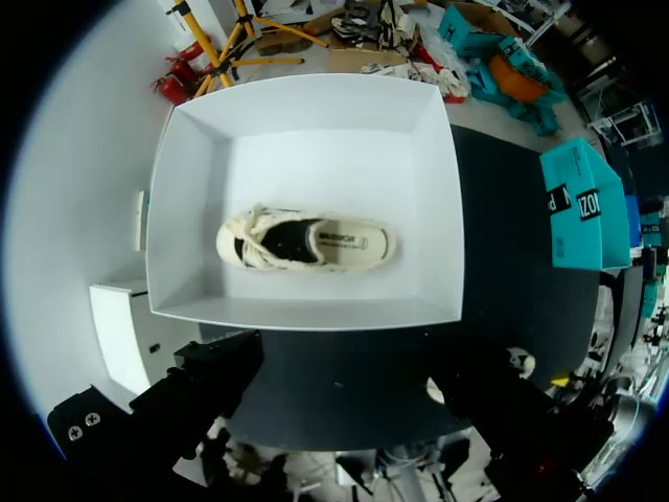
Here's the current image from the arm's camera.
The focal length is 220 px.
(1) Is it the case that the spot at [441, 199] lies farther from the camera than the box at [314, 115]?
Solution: Nope.
